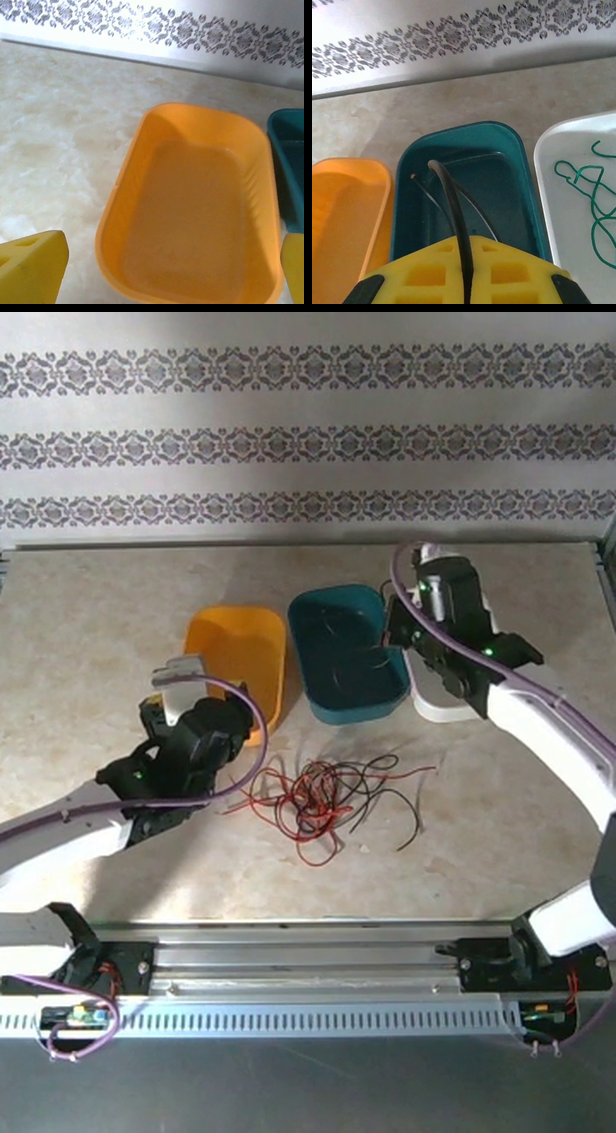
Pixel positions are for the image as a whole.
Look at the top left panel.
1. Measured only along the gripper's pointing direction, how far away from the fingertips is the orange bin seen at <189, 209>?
I'd say 177 millimeters.
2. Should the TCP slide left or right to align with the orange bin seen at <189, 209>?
Hmm, right.
